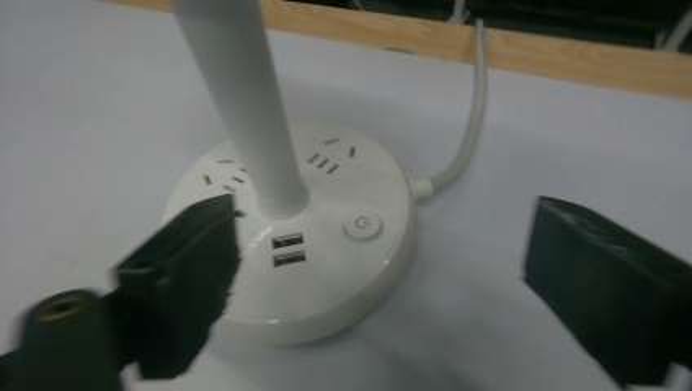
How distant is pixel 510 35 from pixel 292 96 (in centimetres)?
22.2

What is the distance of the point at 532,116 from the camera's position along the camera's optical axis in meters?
0.232

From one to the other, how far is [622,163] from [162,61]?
35.2 cm

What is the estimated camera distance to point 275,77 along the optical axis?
116 mm

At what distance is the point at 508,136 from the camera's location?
8.76 inches

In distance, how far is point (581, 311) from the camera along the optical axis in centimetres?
7.4

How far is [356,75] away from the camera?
0.903 ft

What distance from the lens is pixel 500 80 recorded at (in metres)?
0.258

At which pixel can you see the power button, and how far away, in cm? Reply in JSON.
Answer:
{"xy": [364, 225], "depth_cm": 15.3}

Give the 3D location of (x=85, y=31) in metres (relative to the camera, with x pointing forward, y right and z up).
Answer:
(0.354, -0.261, 0.165)

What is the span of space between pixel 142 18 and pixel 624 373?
451 millimetres

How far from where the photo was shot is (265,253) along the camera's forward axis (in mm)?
149

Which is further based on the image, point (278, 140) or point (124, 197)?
point (124, 197)

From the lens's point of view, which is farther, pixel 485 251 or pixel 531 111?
pixel 531 111

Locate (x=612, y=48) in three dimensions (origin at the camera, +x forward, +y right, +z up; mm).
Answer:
(311, 236, 130)

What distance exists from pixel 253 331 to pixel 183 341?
0.075 m

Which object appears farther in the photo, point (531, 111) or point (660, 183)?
point (531, 111)

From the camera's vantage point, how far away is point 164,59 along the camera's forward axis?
31.1 centimetres
